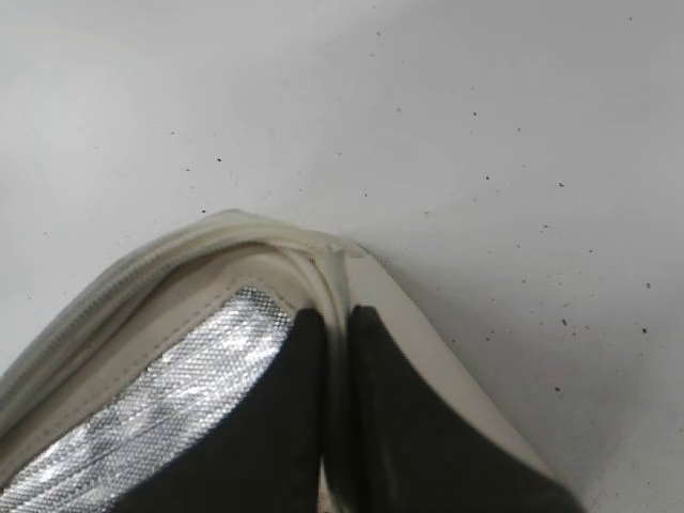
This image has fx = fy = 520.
**Question:** Distance of the spot at column 40, row 206 from the lens?
**Answer:** Around 11.0 inches.

**Question:** Estimate depth: the spot at column 221, row 492.
**Answer:** Estimated at 2.3 inches.

**Question:** Camera distance of the spot at column 377, row 418?
**Answer:** I'd say 3.0 inches.

**Question:** Give me the depth of the spot at column 4, row 87.
**Answer:** The camera is 11.7 inches from the spot at column 4, row 87.

**Question:** Along the viewing direction, how far away is the spot at column 198, row 478?
**Answer:** I'd say 2.4 inches.

**Question:** please estimate depth for the spot at column 15, row 259
**Answer:** Its depth is about 11.0 inches.

**Question:** Not the pixel distance, the real one: how far is the spot at column 377, row 418 from the spot at column 40, row 206?
**Answer:** Close to 10.5 inches.

